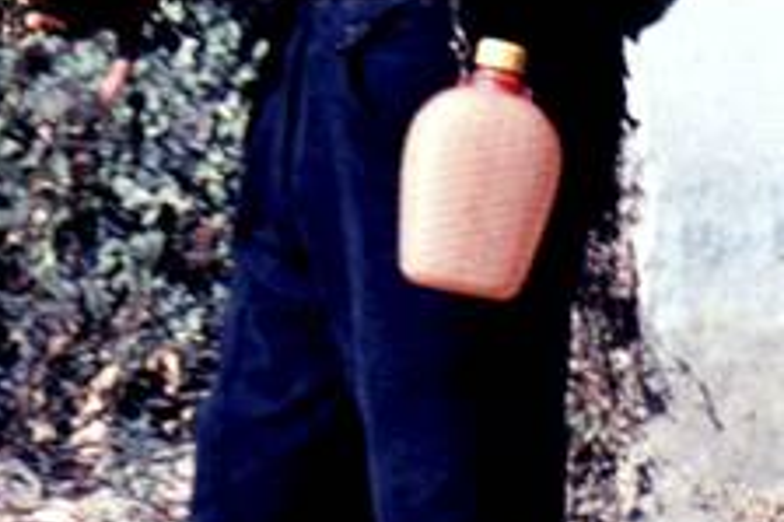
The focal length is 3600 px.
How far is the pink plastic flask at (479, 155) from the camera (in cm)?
359.0
